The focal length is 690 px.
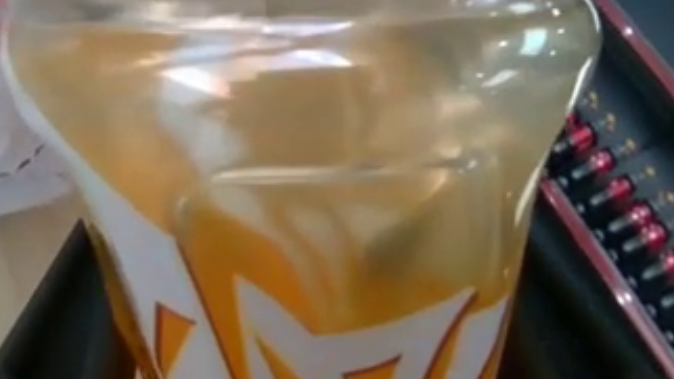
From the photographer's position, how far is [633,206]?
1.78m

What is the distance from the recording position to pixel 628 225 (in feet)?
5.79

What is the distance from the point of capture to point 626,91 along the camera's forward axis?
2.02m

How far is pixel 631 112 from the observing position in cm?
200.3

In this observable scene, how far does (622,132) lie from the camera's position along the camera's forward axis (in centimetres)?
200.8

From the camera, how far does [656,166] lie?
1935 mm

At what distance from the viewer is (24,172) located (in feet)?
0.86

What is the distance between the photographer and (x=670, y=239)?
5.878 ft
